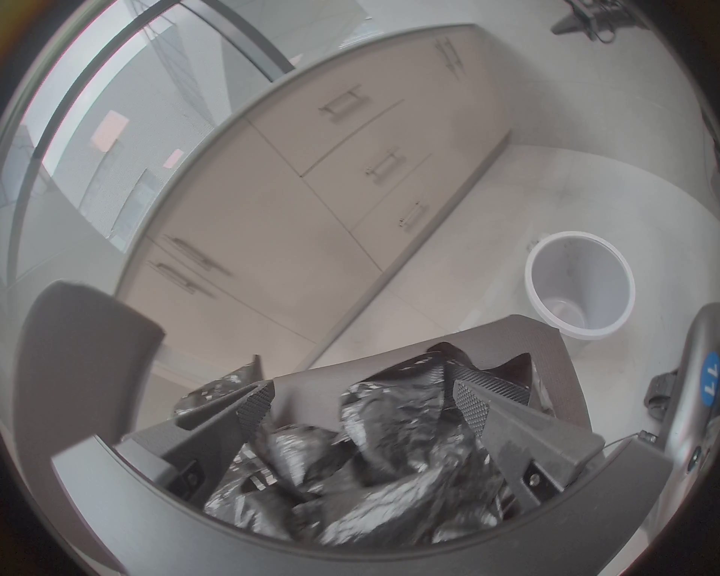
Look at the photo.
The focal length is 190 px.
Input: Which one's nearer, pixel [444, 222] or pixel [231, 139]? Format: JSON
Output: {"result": "pixel [231, 139]"}
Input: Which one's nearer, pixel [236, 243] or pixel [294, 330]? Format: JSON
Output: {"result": "pixel [236, 243]"}
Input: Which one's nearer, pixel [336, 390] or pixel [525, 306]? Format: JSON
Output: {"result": "pixel [336, 390]"}
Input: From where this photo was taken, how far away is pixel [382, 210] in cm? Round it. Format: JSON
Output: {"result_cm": 63}
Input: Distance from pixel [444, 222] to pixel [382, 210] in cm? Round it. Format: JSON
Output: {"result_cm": 41}
